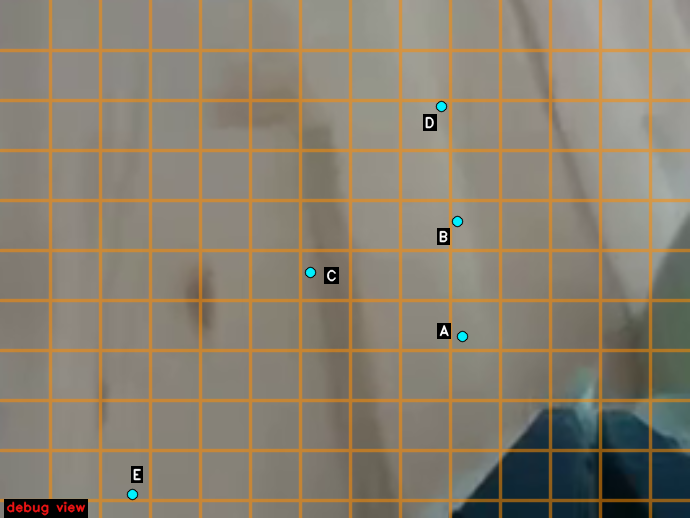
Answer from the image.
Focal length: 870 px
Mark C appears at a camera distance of 29 centimetres.
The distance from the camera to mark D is 34 centimetres.
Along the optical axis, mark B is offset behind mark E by 7 centimetres.
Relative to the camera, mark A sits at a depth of 28 centimetres.
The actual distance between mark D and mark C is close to 9 centimetres.
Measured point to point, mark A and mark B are 5 centimetres apart.
